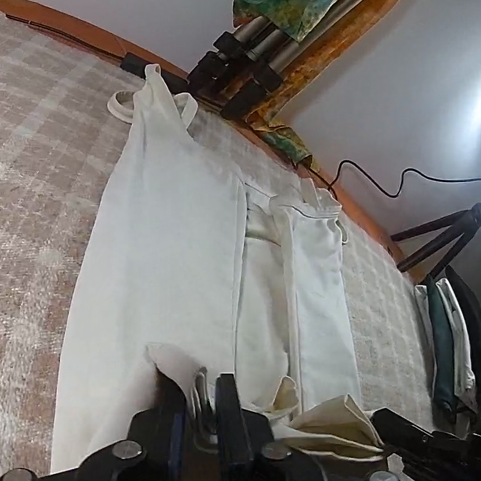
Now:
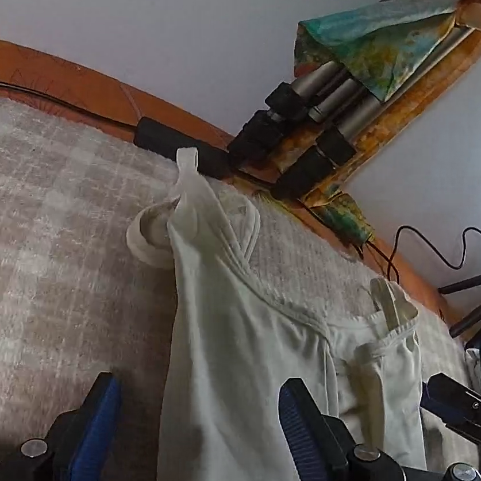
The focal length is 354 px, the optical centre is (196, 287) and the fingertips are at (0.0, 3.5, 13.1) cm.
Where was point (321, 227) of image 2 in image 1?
[262, 144]
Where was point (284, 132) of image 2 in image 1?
[228, 66]
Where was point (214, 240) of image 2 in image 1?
[162, 110]
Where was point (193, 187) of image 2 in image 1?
[153, 79]
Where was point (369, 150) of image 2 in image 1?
[297, 84]
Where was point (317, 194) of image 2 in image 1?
[259, 119]
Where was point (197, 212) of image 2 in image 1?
[153, 91]
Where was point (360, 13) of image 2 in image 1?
out of view
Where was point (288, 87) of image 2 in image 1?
[230, 35]
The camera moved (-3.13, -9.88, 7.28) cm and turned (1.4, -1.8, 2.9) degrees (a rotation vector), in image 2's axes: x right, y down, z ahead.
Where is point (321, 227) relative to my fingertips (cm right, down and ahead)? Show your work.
Same point in image 1: (262, 144)
Lens distortion: too large to triangulate
Depth ≈ 27.4 cm
Right of the camera ≈ 10.2 cm
Down from the camera ≈ -4.9 cm
From the fingertips = (right, down, depth) - fingertips = (10.2, -4.9, 27.4) - (0.0, 3.5, 13.1) = (10.2, -8.4, 14.3) cm
Would the fingertips close on that exact spot? no
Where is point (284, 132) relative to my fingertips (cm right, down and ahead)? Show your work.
Same point in image 1: (228, 66)
Lens distortion: too large to triangulate
Depth ≈ 22.4 cm
Right of the camera ≈ 6.1 cm
Down from the camera ≈ -10.8 cm
From the fingertips = (right, down, depth) - fingertips = (6.1, -10.8, 22.4) - (0.0, 3.5, 13.1) = (6.1, -14.3, 9.3) cm
Would the fingertips close on that exact spot? no
